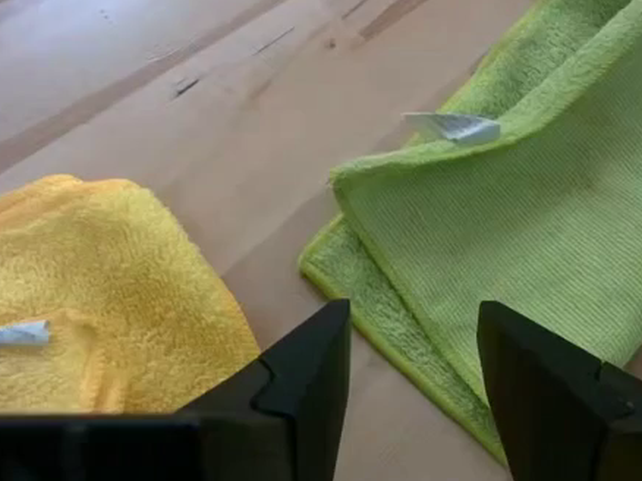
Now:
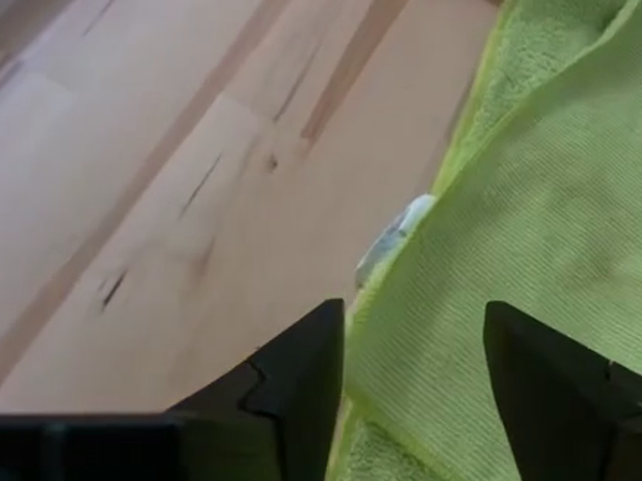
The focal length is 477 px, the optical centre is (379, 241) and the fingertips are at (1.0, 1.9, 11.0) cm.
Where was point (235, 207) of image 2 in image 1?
[294, 63]
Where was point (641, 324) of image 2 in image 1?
[607, 227]
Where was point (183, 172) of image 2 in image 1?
[264, 29]
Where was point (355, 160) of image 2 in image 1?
[395, 61]
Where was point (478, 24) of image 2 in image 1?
[521, 2]
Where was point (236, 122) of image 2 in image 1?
[313, 10]
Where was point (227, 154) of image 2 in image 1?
[299, 29]
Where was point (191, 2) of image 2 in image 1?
out of view
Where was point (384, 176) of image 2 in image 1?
[415, 78]
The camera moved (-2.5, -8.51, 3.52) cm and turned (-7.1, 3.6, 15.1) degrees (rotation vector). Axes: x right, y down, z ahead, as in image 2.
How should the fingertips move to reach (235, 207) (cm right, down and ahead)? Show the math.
Same point in image 1: (294, 63)
Lens distortion: small
With the camera's turn undone = (294, 63) rotated by (7.1, -3.6, -15.1) degrees = (203, 24)
Disparity in y = 24 - 207 = -183 px
Pixels from centre = 24 - 241 = -217 px
Depth = (focal length * move down - pixels from centre * move ahead) / disparity = (477 * (-8.51) - (-217) * 3.52) / (-183) = (-4059.27 - (-763.84)) / (-183) = -3295.43 / (-183) = 18.0 cm
Right of the camera = (x - centre x) * depth / focal length = (235 - 379) * 18.0 / 477 = -5.4 cm
Down from the camera = (y - centre y) * depth / focal length = (207 - 241) * 18.0 / 477 = -1.3 cm
From the fingertips = (right, down, depth) - fingertips = (-5.4, -1.3, 18.0) - (1.0, 1.9, 11.0) = (-6.4, -3.2, 7.0) cm
Would the fingertips close on that exact spot? no
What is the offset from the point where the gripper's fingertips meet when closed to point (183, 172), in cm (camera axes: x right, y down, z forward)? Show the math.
Same point in image 1: (264, 29)
Lens distortion: small
With the camera's turn undone = (264, 29) rotated by (7.1, -3.6, -15.1) degrees = (159, -5)
Disparity in y = -5 - 172 = -177 px
Pixels from centre = -5 - 241 = -246 px
Depth = (focal length * move down - pixels from centre * move ahead) / disparity = (477 * (-8.51) - (-246) * 3.52) / (-177) = (-4059.27 - (-865.92)) / (-177) = -3193.35 / (-177) = 18.0 cm
Right of the camera = (x - centre x) * depth / focal length = (183 - 379) * 18.0 / 477 = -7.4 cm
Down from the camera = (y - centre y) * depth / focal length = (172 - 241) * 18.0 / 477 = -2.6 cm
From the fingertips = (right, down, depth) - fingertips = (-7.4, -2.6, 18.0) - (1.0, 1.9, 11.0) = (-8.4, -4.5, 7.0) cm
Would the fingertips close on that exact spot? no
